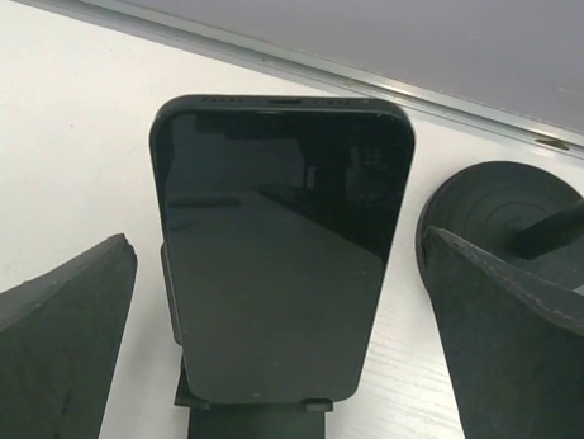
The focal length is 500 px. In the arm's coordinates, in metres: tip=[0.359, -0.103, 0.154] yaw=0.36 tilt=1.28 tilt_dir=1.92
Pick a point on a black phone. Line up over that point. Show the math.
Black phone: at (280, 190)
Spot straight below the gripper: (279, 252)
Gap right in the picture ≈ 0.000 m
Gap up in the picture ≈ 0.013 m
Picture right, in the arm's axes = (cos(yaw), sin(yaw)) = (cos(0.36), sin(0.36)) = (0.936, 0.352)
Picture up, in the arm's axes = (-sin(yaw), cos(yaw)) = (-0.352, 0.936)
Move = gap right * picture right + gap up * picture up = 0.000 * (0.936, 0.352) + 0.013 * (-0.352, 0.936) = (-0.005, 0.012) m
Target = tip + move = (0.359, -0.103) + (-0.005, 0.012) = (0.354, -0.091) m
Length of the move = sqrt((-0.005)^2 + 0.012^2) = 0.013 m
Already lined up (within 0.02 m)? 0.013 < 0.02, so yes
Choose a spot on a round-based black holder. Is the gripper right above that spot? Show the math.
Round-based black holder: at (492, 201)
Spot straight below the gripper: (279, 252)
Gap right in the picture ≈ 0.124 m
Gap up in the picture ≈ 0.061 m
Picture right, in the arm's axes = (cos(yaw), sin(yaw)) = (cos(0.36), sin(0.36)) = (0.936, 0.352)
Picture up, in the arm's axes = (-sin(yaw), cos(yaw)) = (-0.352, 0.936)
Move = gap right * picture right + gap up * picture up = 0.124 * (0.936, 0.352) + 0.061 * (-0.352, 0.936) = (0.095, 0.101) m
Target = tip + move = (0.359, -0.103) + (0.095, 0.101) = (0.454, -0.002) m
Length of the move = sqrt(0.095^2 + 0.101^2) = 0.139 m
Lined up (within 0.02 m)? 0.139 >= 0.02, so no
